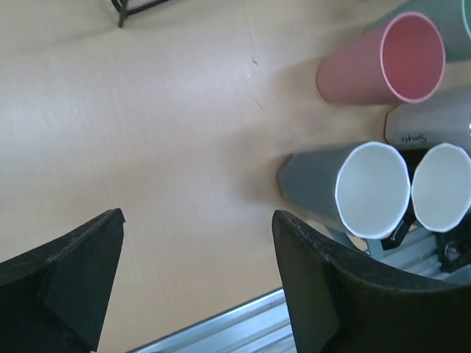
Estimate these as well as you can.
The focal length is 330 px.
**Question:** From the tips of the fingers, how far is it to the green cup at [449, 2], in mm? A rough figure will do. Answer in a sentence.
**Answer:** It's 301 millimeters.

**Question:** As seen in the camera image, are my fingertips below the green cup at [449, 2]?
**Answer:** Yes.

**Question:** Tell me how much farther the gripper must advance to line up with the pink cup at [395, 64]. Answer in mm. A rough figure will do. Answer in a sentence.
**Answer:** That'd be 220 millimeters.

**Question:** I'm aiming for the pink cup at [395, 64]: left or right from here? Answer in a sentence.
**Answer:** Pretty sure it's right.

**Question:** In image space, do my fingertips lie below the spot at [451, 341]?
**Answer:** No.

